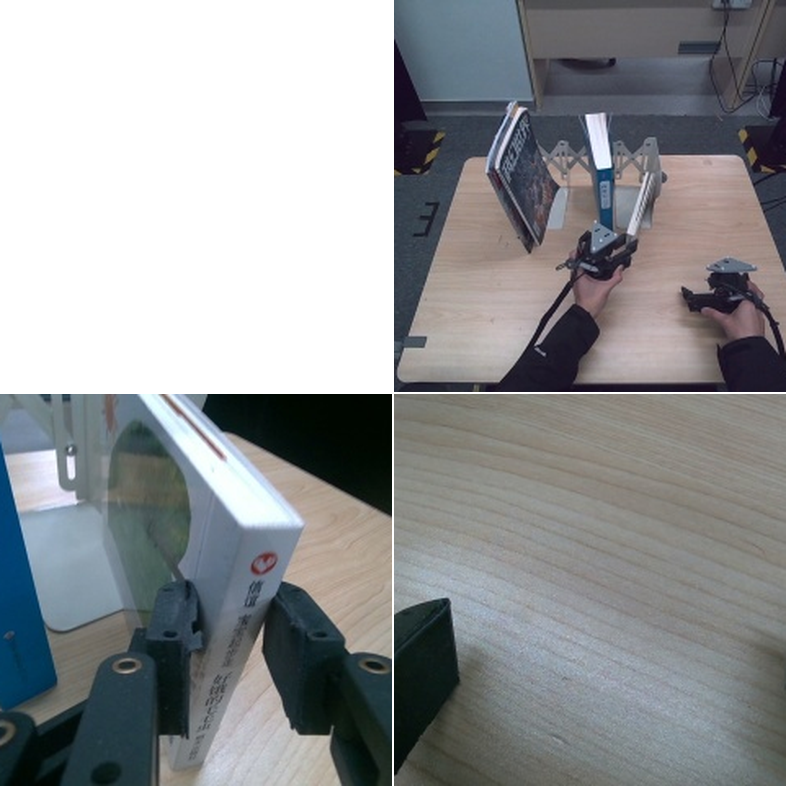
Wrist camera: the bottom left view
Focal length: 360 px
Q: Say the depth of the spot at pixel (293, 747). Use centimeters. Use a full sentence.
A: Seen from the camera, the spot at pixel (293, 747) lies at a depth of 17.5 cm.
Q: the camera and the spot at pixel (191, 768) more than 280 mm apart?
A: nope
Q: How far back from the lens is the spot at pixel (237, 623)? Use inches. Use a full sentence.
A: In camera coordinates, the spot at pixel (237, 623) has a depth of 3.6 in.
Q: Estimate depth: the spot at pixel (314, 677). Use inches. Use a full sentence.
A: The spot at pixel (314, 677) is at a depth of 3.0 in.
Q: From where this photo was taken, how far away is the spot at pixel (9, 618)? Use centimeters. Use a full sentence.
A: From the lens, the spot at pixel (9, 618) is about 13.3 cm away.
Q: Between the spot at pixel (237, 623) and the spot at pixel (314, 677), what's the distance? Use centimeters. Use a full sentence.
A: The distance of the spot at pixel (237, 623) from the spot at pixel (314, 677) is about 2.3 cm.
